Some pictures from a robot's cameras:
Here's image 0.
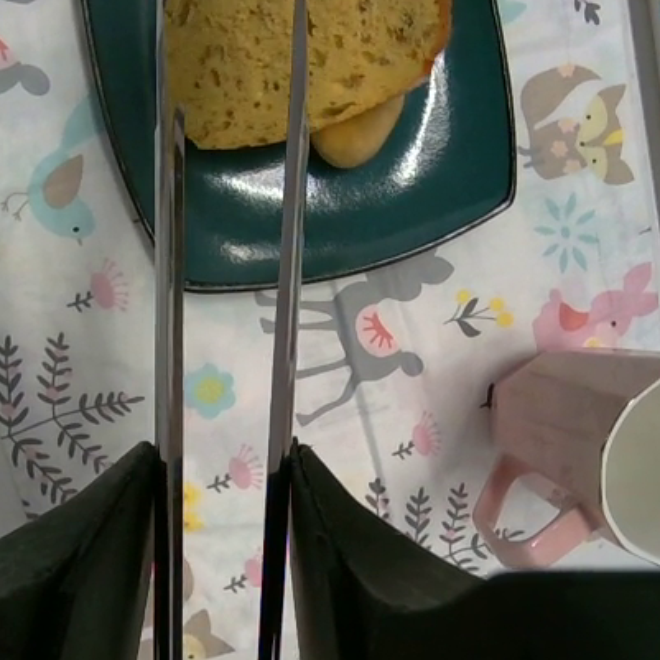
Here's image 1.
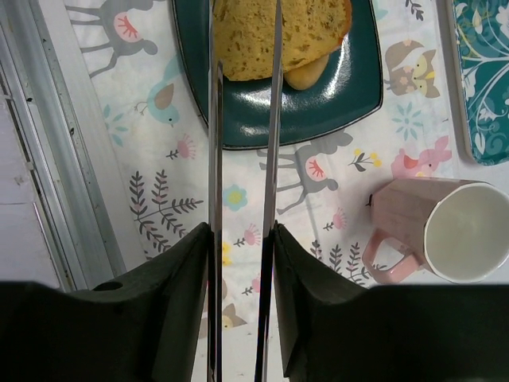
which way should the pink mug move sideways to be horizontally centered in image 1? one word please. Left.
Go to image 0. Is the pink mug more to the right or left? Right.
